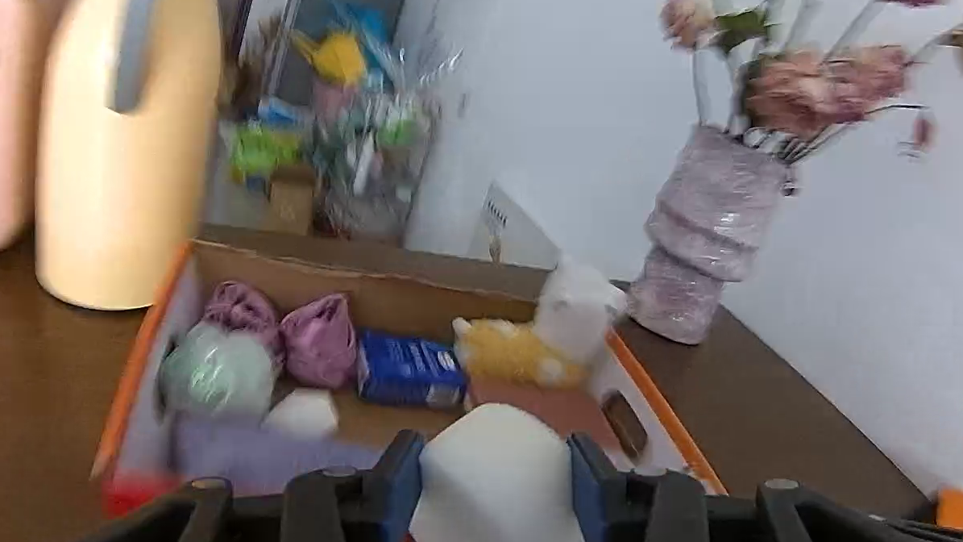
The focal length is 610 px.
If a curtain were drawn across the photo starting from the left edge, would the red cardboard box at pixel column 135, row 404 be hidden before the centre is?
yes
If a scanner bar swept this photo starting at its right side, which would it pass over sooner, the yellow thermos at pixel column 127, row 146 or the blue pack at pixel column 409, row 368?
the blue pack
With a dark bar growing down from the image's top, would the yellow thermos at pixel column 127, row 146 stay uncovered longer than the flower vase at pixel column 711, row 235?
no
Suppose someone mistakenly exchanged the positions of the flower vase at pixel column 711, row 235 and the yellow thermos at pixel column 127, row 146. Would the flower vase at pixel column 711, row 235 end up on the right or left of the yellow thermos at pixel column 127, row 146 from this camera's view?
left
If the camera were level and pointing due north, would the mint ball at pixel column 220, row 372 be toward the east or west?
west
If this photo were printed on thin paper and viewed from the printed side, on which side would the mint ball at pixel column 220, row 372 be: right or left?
left
